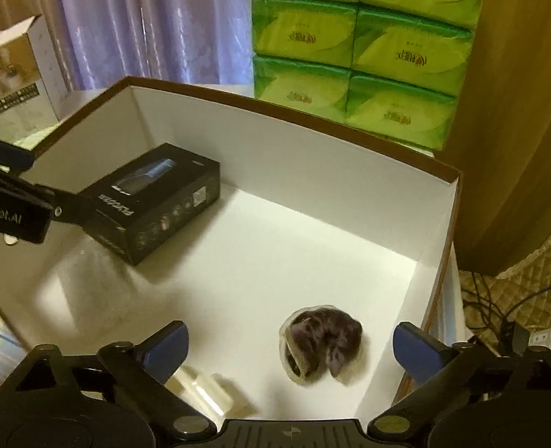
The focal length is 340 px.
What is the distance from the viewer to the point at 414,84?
354mm

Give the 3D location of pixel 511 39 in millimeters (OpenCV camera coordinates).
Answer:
(346, -285, 368)

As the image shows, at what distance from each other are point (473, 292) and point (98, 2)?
1.593 meters

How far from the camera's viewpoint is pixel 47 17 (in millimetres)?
1036

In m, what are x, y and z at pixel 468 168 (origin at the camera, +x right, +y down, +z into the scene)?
(0.370, -0.112, 0.583)

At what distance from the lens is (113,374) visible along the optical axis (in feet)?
0.236

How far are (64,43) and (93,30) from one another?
0.172 m

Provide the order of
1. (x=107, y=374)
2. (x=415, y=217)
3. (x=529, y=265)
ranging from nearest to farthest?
(x=107, y=374)
(x=415, y=217)
(x=529, y=265)

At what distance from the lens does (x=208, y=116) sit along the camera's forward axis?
0.309 metres

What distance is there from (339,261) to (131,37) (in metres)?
1.335

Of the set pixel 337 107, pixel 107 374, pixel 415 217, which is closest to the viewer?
pixel 107 374

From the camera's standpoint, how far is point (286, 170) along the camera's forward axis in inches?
12.20

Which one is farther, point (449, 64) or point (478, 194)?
point (478, 194)

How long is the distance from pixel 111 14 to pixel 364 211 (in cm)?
136.8

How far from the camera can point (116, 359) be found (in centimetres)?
7.9

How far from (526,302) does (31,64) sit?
1.043 metres

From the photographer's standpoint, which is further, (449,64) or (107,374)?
(449,64)

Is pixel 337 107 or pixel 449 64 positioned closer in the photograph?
pixel 449 64

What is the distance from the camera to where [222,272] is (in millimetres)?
305

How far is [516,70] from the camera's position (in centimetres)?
40.5

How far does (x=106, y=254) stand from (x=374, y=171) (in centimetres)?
25.6

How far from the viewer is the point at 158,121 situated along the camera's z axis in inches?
13.79

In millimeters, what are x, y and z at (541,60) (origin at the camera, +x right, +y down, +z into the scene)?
(411, -267, 373)
